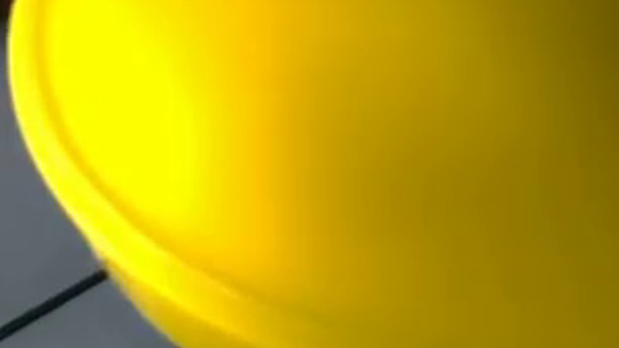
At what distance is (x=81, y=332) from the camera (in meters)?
0.278

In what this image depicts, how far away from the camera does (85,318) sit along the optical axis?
0.282 meters

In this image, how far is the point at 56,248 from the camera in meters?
0.307

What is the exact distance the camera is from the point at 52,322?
0.283 metres

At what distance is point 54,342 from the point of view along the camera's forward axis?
0.905ft

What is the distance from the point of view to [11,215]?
12.63 inches
